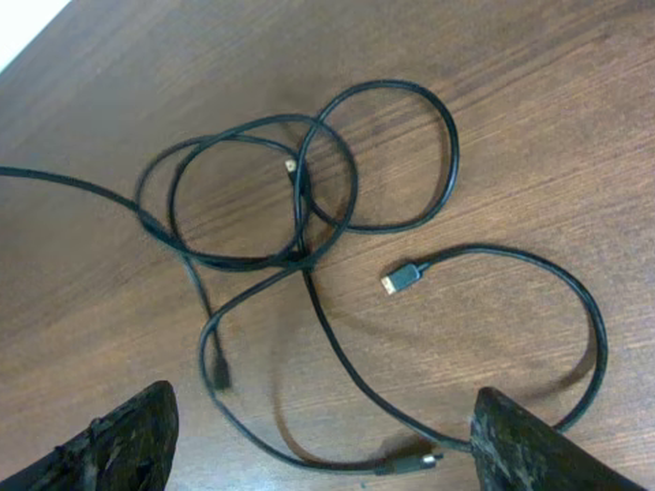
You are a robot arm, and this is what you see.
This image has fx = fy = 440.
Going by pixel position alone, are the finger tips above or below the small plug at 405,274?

Below.

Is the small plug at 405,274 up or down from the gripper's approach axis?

Down.

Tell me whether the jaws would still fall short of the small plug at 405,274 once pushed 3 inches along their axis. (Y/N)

Y.

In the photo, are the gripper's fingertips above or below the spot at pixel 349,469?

Above.

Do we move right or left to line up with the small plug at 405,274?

right

